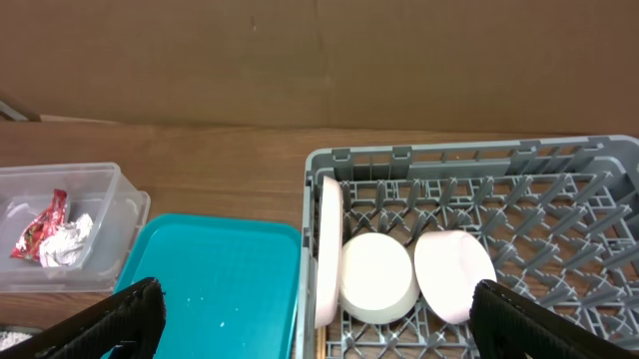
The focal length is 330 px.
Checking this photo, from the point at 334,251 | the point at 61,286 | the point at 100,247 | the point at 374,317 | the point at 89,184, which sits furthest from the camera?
the point at 89,184

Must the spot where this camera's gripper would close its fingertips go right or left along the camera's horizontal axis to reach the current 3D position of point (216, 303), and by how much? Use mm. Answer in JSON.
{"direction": "left", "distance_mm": 157}

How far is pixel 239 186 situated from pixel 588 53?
60.2cm

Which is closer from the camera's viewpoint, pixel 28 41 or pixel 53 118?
pixel 28 41

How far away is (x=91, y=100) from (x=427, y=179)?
750mm

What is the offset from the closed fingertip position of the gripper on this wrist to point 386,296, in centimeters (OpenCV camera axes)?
(8.5, 10.9, 29.4)

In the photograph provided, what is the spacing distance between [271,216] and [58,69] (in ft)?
1.80

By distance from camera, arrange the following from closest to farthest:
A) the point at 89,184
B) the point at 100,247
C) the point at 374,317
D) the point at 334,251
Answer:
the point at 334,251 → the point at 374,317 → the point at 100,247 → the point at 89,184

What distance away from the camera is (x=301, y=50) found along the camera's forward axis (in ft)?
1.75

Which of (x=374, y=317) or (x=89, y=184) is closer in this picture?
(x=374, y=317)

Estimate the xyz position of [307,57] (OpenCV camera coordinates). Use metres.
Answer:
(-0.016, -0.203, 0.545)

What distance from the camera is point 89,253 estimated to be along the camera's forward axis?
47.2 cm

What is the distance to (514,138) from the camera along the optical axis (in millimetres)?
610

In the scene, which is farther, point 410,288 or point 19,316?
point 19,316

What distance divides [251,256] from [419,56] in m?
0.43

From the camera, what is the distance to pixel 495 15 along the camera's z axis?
43.9 cm

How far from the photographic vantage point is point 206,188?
2.083 feet

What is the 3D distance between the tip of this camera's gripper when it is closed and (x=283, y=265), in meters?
0.45

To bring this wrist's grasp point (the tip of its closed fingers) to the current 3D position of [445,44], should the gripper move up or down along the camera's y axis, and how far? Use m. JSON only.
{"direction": "up", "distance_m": 0.237}

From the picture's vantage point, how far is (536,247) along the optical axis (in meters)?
0.49

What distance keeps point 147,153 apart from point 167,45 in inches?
9.96

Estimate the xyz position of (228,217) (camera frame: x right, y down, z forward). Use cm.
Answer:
(-16.2, 7.3, 59.2)

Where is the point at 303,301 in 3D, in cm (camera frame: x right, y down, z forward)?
(-1.7, 15.2, 39.7)

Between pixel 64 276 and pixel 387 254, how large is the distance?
0.52m

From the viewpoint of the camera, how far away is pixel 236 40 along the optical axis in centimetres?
53.6

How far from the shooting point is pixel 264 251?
0.54m

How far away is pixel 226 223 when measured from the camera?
57.1cm
